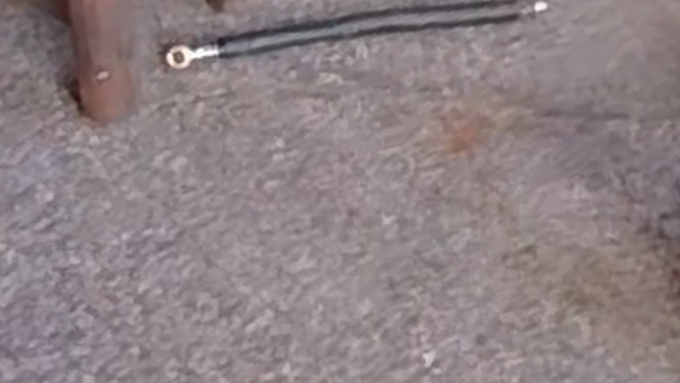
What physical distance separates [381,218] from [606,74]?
234 millimetres

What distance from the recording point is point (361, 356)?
0.805 meters

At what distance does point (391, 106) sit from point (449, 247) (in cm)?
13.1

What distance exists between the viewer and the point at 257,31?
3.147 ft

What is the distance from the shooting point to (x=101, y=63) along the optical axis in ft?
2.810

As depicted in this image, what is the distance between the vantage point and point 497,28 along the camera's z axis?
982 millimetres

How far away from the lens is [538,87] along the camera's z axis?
955 mm

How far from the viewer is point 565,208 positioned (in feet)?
2.930

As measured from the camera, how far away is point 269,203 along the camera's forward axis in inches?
34.24

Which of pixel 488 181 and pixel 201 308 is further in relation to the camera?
pixel 488 181

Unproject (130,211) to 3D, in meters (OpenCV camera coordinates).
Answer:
(-0.149, 0.014, 0.856)

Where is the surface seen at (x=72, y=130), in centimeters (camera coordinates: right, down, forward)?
(-19.8, -4.5, 89.0)

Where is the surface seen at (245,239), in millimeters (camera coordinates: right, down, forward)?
(-66, 33, 851)

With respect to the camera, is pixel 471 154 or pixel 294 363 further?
pixel 471 154

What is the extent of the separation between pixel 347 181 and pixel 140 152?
153 mm

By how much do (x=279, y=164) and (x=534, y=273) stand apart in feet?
0.653

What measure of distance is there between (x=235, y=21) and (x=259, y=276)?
0.779ft

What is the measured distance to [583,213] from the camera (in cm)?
89.1

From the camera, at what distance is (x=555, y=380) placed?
2.650 ft

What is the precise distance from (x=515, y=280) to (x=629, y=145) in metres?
0.159
